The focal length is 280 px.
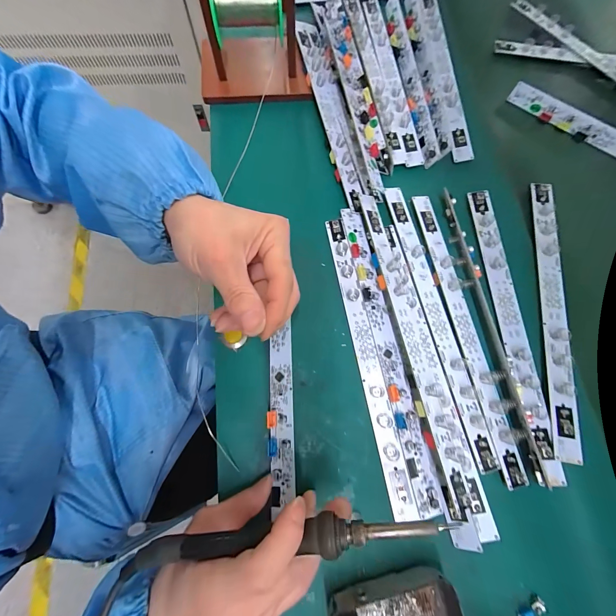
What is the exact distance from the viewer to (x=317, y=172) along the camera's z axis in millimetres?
335

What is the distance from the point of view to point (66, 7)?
55.5 cm

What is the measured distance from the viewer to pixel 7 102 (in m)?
0.220

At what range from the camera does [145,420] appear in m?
0.331

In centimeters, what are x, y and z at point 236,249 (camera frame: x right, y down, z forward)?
(-4.7, -3.8, 18.6)

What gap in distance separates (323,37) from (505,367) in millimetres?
462

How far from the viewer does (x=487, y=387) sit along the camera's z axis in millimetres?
260

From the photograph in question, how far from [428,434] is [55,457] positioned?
0.384 m

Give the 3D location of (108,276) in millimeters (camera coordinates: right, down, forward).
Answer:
(-767, -122, 1091)

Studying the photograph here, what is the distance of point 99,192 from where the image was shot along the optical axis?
0.187 meters

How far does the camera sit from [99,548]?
332 millimetres

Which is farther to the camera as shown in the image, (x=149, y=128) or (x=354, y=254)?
(x=354, y=254)

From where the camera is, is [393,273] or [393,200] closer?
[393,273]

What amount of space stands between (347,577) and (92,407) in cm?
31.8

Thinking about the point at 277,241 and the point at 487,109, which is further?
the point at 487,109

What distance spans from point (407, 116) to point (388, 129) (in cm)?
3.2

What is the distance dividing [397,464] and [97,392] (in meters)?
0.343

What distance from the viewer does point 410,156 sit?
0.334 meters

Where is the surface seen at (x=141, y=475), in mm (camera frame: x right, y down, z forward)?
(-198, 199, 336)

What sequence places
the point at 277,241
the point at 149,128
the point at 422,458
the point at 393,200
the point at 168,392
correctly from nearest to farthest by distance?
the point at 277,241 → the point at 149,128 → the point at 422,458 → the point at 393,200 → the point at 168,392

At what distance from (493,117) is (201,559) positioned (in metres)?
0.561

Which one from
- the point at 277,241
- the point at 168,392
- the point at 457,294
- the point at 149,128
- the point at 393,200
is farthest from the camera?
the point at 168,392

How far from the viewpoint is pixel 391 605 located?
0.213m
